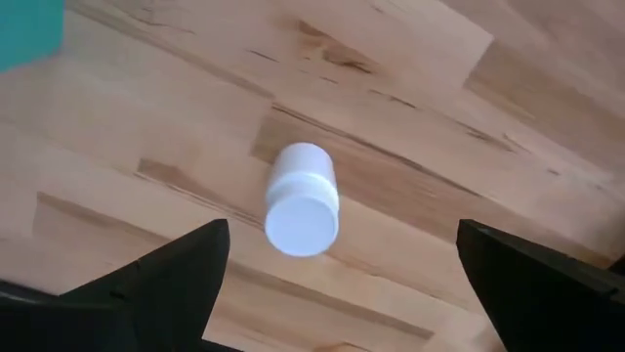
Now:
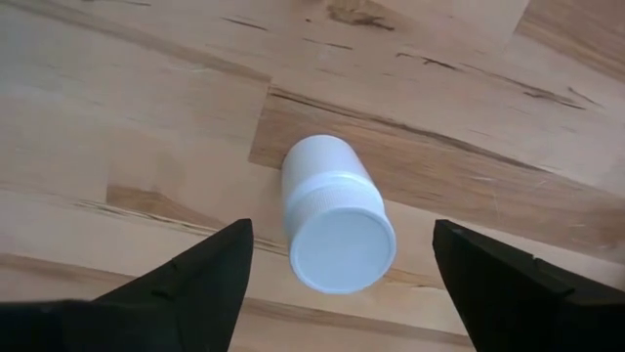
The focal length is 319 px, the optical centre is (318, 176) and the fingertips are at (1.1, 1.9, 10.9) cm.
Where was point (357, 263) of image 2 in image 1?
[310, 235]
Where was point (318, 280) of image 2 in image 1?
[281, 242]
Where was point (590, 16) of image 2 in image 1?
[523, 84]
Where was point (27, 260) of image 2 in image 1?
[76, 207]
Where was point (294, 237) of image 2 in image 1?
[268, 214]
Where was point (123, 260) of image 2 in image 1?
[142, 216]
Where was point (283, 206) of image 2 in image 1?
[266, 191]
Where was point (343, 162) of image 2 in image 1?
[316, 165]
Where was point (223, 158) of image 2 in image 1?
[229, 150]
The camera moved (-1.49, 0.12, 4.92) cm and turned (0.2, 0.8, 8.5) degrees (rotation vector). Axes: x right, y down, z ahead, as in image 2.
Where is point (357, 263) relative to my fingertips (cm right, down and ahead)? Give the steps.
Same point in image 1: (310, 235)
Lens distortion: small
Without the rotation = (310, 235) rotated by (-0.2, -0.8, -8.5) degrees = (314, 237)
Disparity in x = 314 - 357 = -43 px
Pixels from centre = 314 - 318 = -4 px
Depth = (focal length * move right - pixels from centre * move ahead) / disparity = (319 * (-1.49) - (-4) * 4.92) / (-43) = (-475.31 - (-19.68)) / (-43) = -455.63 / (-43) = 10.6 cm
Right of the camera = (x - centre x) * depth / focal length = (357 - 318) * 10.6 / 319 = 1.3 cm
Down from the camera = (y - centre y) * depth / focal length = (263 - 176) * 10.6 / 319 = 2.9 cm
From the fingertips = (right, down, depth) - fingertips = (1.3, 2.9, 10.6) - (1.1, 1.9, 10.9) = (0.2, 1.0, -0.3) cm
Would the fingertips close on that exact spot? yes
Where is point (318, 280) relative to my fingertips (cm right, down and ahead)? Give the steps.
Same point in image 1: (281, 242)
Lens distortion: small
Without the rotation = (281, 242) rotated by (-0.2, -0.8, -8.5) degrees = (287, 248)
Disparity in y = 248 - 280 = -32 px
Pixels from centre = 248 - 176 = 72 px
Depth = (focal length * move down - pixels from centre * move ahead) / disparity = (319 * 0.12 - 72 * 4.92) / (-32) = (38.28 - 354.24) / (-32) = -315.96 / (-32) = 9.9 cm
Right of the camera = (x - centre x) * depth / focal length = (318 - 318) * 9.9 / 319 = 0.0 cm
Down from the camera = (y - centre y) * depth / focal length = (280 - 176) * 9.9 / 319 = 3.2 cm
From the fingertips = (right, down, depth) - fingertips = (0.0, 3.2, 9.9) - (1.1, 1.9, 10.9) = (-1.1, 1.3, -1.0) cm
Would the fingertips close on that exact spot? yes
